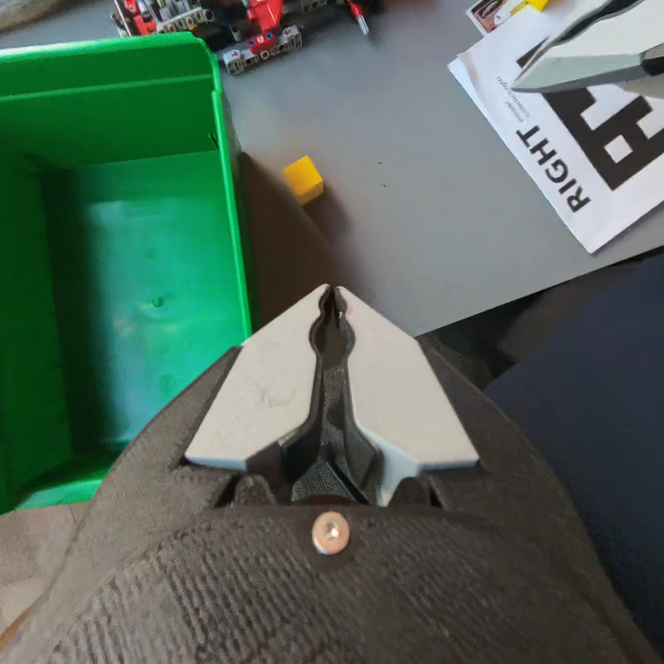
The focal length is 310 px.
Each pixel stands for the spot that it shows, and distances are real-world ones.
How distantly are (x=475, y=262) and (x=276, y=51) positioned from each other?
0.864ft

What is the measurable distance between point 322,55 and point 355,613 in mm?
373

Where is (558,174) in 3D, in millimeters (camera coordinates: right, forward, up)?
(210, 277, 147)

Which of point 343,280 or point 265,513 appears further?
point 343,280

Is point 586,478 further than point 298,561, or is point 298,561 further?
point 586,478

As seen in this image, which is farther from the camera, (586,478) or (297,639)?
(586,478)

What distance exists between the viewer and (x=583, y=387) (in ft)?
0.661

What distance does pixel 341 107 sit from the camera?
275 millimetres

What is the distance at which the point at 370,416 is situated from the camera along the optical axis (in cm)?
7.5

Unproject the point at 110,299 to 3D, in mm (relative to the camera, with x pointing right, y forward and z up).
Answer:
(-203, 282, 31)

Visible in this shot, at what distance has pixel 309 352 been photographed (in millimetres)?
94

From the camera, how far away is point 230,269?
0.925 ft

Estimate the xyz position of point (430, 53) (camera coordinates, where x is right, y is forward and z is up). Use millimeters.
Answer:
(91, 272, 259)

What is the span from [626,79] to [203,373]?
0.213 meters

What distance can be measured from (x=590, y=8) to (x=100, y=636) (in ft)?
0.833

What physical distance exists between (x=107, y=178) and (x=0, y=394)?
7.70 inches

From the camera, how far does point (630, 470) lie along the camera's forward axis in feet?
0.505

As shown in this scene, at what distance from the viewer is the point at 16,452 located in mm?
241

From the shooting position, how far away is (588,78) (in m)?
0.139

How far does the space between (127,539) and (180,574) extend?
0.047 ft

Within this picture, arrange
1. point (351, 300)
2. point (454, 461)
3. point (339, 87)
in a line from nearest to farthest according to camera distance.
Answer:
point (454, 461), point (351, 300), point (339, 87)

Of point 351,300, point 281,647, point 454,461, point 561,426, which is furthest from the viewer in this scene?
point 561,426

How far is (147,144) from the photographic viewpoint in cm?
25.7
